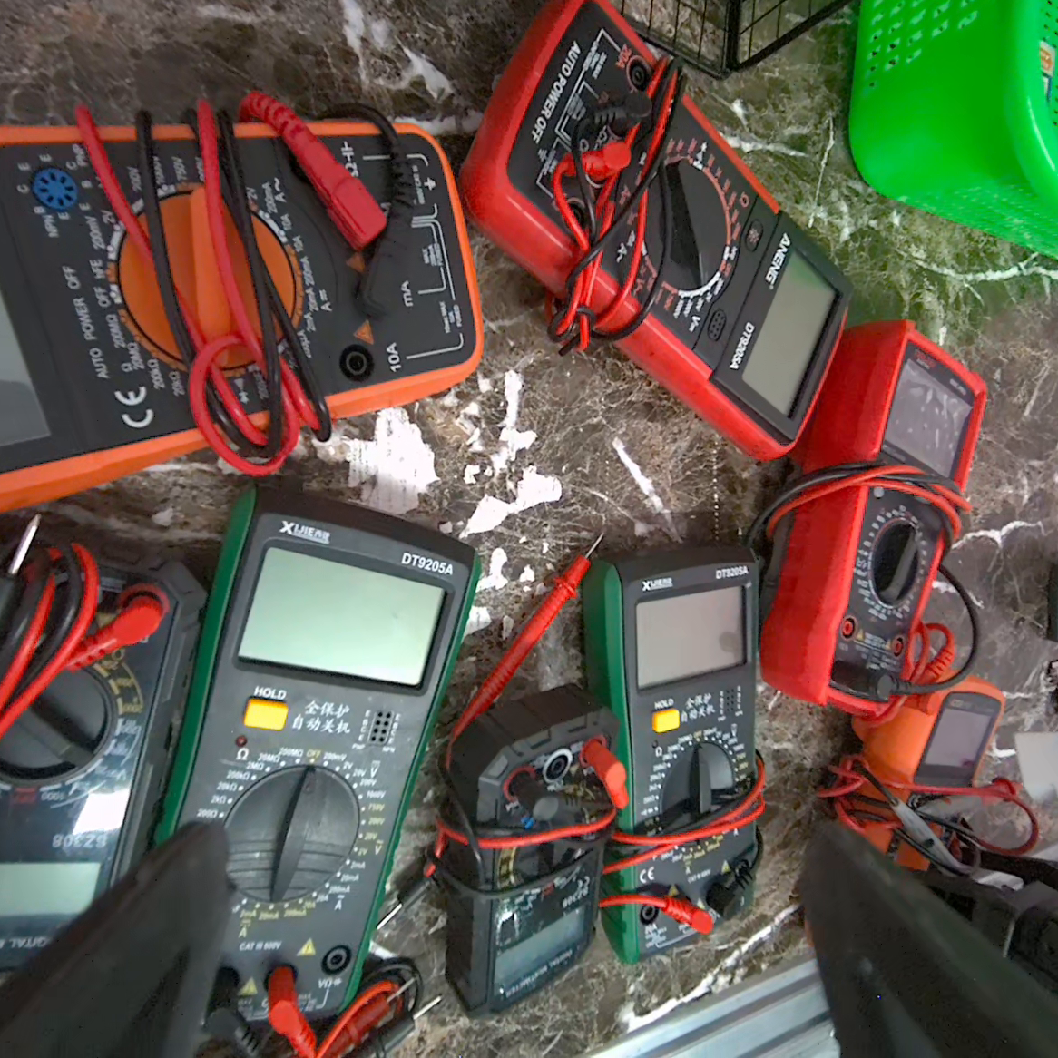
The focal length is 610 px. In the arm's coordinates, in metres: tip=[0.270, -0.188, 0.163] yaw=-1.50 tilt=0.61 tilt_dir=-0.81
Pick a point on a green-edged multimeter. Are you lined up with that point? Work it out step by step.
Green-edged multimeter: pixel (339, 598)
Spot straight below the gripper: (338, 642)
Error right in the image ≈ 0.000 m
Error up in the image ≈ 0.014 m
Image right, in the arm's axes = (cos(yaw), sin(yaw)) = (cos(-1.50), sin(-1.50)) = (0.071, -0.997)
Image up, in the arm's axes = (-sin(yaw), cos(yaw)) = (0.997, 0.071)
Move = error right × image right + error up × image up = 0.000 × (0.071, -0.997) + 0.014 × (0.997, 0.071) = (0.014, 0.001) m
Target = tip + move = (0.270, -0.188) + (0.014, 0.001) = (0.284, -0.187) m
Length of the move = √(0.014² + 0.001²) = 0.014 m
Lined up (within 0.02 m)? 0.014 < 0.02, so yes
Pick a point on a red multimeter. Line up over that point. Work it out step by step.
Red multimeter: pixel (732, 341)
Spot straight below the gripper: (338, 642)
Error right in the image ≈ 0.160 m
Error up in the image ≈ 0.102 m
Image right, in the arm's axes = (cos(yaw), sin(yaw)) = (cos(-1.50), sin(-1.50)) = (0.071, -0.997)
Image up, in the arm's axes = (-sin(yaw), cos(yaw)) = (0.997, 0.071)
Move = error right × image right + error up × image up = 0.160 × (0.071, -0.997) + 0.102 × (0.997, 0.071) = (0.113, -0.152) m
Target = tip + move = (0.270, -0.188) + (0.113, -0.152) = (0.383, -0.340) m
Length of the move = √(0.113² + (-0.152)²) = 0.189 m
Lined up already (within 0.02 m)? 0.189 ≥ 0.02, so no
